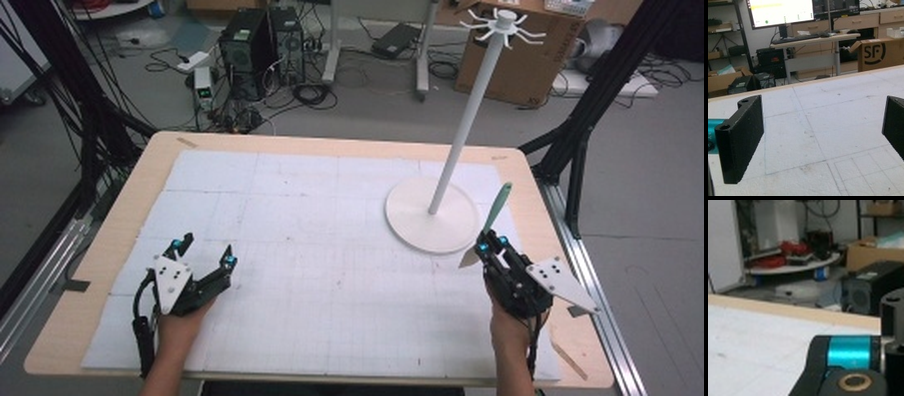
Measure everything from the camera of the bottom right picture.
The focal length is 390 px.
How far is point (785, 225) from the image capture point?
3224 mm

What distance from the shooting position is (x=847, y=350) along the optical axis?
0.281 feet

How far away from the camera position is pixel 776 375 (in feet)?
1.379

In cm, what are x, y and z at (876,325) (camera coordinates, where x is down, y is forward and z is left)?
(3.8, 52.2, -9.6)

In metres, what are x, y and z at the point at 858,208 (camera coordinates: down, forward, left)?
(-0.736, 3.166, -0.436)

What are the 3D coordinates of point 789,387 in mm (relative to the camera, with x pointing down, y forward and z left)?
(89, 393, 15)

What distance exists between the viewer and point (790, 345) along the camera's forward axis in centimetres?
49.1

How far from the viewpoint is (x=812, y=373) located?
0.083 metres

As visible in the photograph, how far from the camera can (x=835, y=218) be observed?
3.537m

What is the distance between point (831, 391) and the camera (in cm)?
6.7

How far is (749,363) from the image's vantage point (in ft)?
1.491

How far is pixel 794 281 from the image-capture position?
304.4 cm
